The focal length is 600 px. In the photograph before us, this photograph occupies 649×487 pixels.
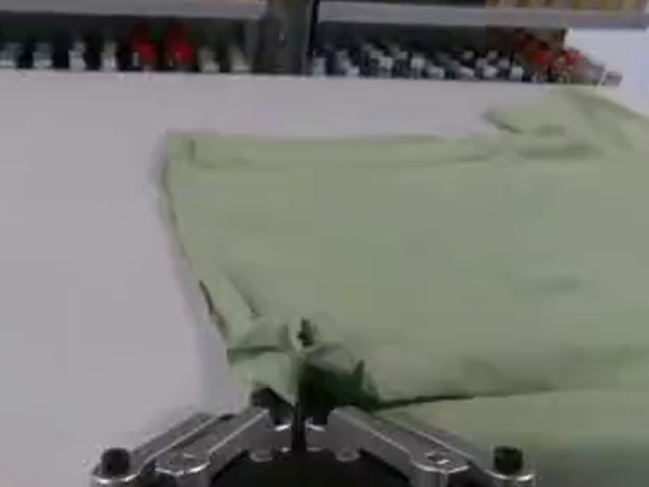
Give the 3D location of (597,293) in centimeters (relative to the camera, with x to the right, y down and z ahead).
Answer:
(15.7, 2.9, 36.2)

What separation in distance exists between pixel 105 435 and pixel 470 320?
0.185 metres

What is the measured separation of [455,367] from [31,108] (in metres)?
0.414

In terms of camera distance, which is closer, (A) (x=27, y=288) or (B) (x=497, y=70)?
(A) (x=27, y=288)

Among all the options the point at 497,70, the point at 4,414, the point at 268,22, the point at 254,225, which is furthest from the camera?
the point at 497,70

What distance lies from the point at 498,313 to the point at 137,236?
21.2cm

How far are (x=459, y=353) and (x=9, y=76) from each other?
49.4cm

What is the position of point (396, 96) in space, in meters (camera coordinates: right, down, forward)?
(0.073, -0.154, 0.637)

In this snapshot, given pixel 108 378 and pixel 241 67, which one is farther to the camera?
pixel 241 67

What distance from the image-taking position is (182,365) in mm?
272

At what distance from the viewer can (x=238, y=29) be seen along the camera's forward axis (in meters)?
1.458

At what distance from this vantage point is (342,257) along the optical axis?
0.334 metres

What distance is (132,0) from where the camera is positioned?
1165 mm

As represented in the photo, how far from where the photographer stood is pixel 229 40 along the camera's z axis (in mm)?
1458

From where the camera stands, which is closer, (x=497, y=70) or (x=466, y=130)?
(x=466, y=130)

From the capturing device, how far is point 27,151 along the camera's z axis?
42.3cm

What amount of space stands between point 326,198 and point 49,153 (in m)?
0.211

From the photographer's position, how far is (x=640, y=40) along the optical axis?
2.361 metres

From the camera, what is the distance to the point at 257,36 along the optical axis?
52.71 inches

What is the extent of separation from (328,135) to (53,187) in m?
0.238

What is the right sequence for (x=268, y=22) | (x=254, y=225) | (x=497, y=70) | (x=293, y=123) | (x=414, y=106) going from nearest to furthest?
(x=254, y=225)
(x=293, y=123)
(x=414, y=106)
(x=268, y=22)
(x=497, y=70)

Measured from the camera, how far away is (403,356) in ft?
0.928

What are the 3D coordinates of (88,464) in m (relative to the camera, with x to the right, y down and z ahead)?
(-0.091, 0.086, 0.219)
